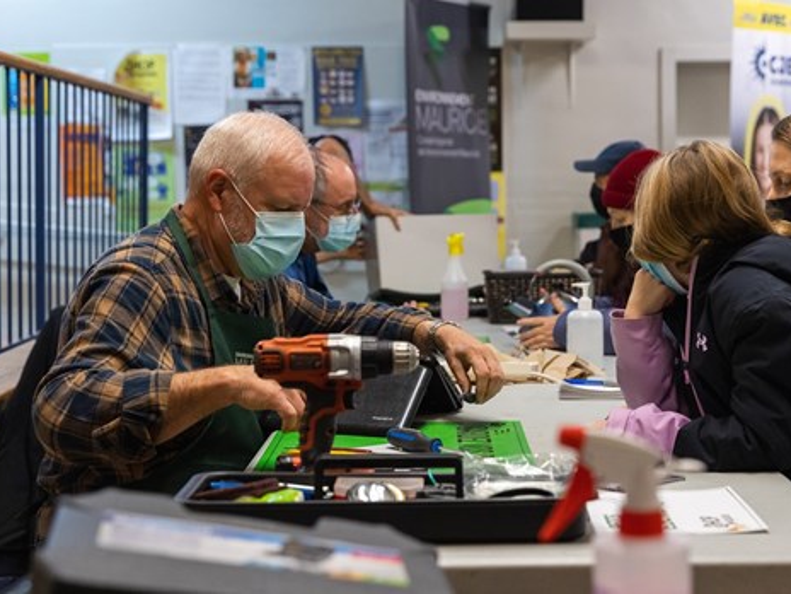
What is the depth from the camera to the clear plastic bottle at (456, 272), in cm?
406.6
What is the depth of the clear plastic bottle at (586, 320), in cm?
316.0
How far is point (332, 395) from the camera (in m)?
1.464
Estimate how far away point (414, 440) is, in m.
1.902
